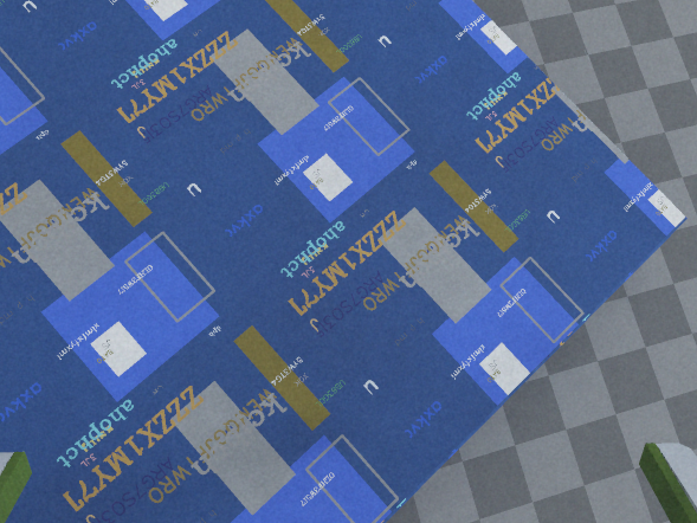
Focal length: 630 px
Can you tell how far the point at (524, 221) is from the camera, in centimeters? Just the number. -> 14.4
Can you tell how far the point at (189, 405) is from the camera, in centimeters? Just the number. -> 12.9
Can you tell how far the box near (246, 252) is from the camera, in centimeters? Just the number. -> 13.8
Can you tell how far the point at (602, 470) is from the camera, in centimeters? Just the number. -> 15.4
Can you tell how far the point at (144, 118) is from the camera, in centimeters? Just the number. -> 14.3
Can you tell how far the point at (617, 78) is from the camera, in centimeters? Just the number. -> 18.0
